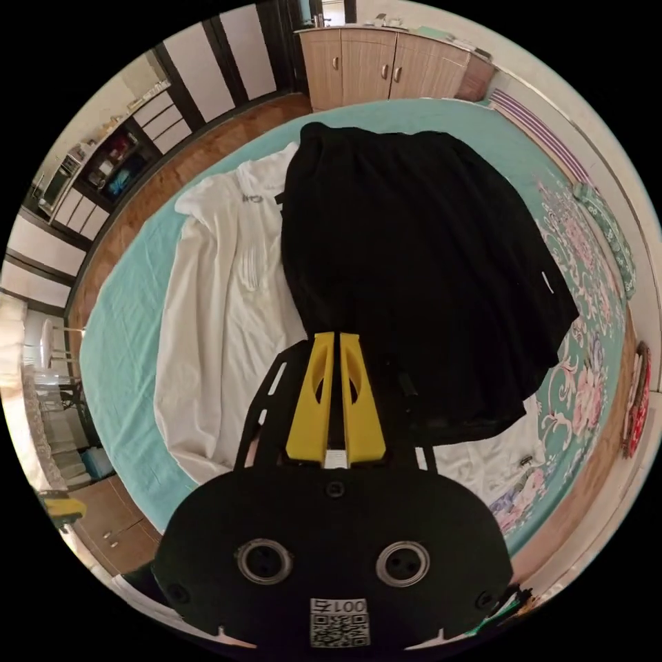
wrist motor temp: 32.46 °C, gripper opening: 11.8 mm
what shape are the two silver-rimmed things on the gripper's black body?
They're both round, like rings.
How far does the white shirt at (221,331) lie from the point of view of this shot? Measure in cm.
25.4 centimeters
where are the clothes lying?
on a bed in a bedroom
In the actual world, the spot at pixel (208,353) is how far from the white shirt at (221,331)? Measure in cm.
4.0 centimeters
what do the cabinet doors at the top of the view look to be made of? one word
Wood
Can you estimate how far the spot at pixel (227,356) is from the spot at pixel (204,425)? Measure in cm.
11.4 centimeters
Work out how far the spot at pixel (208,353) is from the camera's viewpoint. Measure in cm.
25.3 centimeters
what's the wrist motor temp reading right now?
32.46 °C
